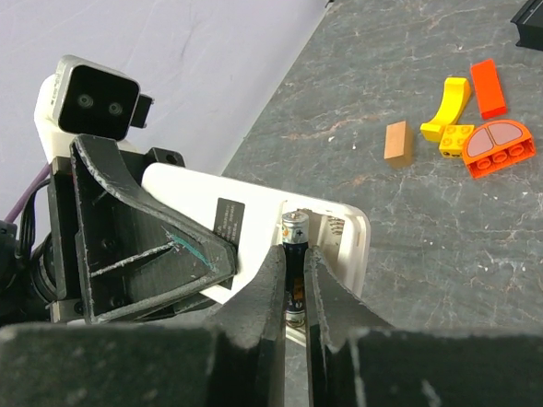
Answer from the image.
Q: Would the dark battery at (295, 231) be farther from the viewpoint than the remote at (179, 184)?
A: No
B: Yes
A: A
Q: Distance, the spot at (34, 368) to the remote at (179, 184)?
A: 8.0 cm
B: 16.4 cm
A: B
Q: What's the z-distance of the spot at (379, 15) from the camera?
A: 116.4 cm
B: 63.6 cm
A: B
